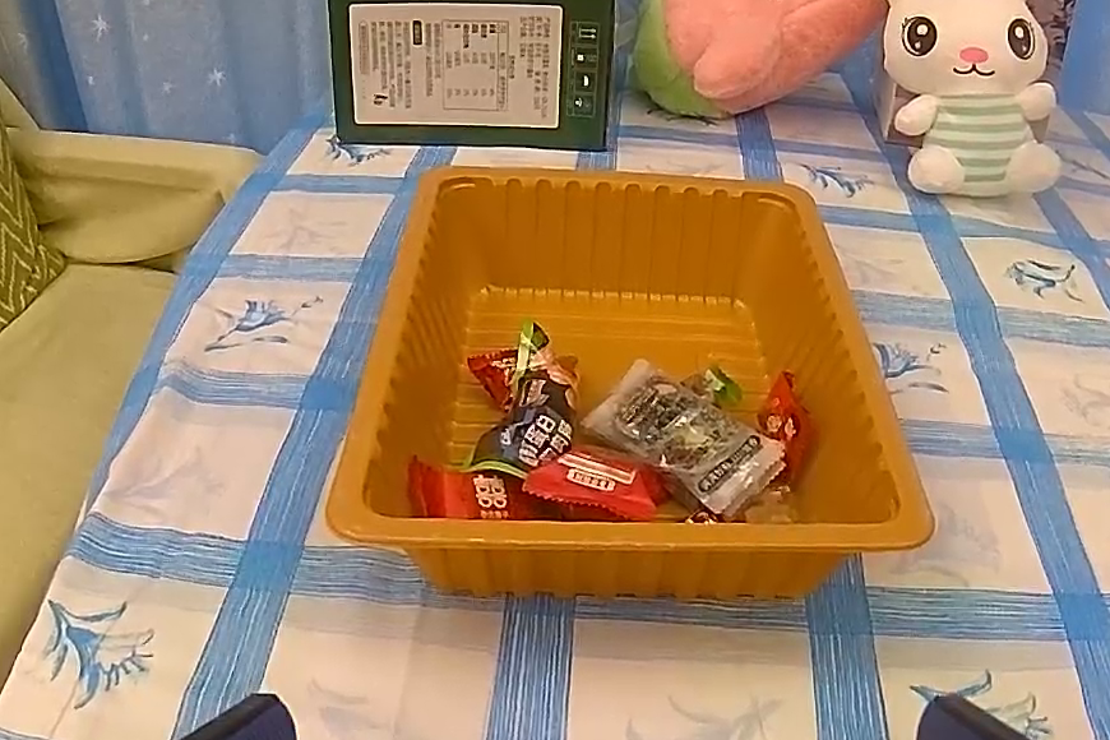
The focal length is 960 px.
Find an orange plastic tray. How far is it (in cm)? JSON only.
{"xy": [679, 273], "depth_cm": 52.8}
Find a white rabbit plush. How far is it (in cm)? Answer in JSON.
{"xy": [962, 49], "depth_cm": 58.9}
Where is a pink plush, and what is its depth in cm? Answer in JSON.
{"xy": [735, 26], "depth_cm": 65.3}
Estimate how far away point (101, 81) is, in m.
1.17
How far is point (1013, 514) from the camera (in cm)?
42.5
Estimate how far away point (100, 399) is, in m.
0.96
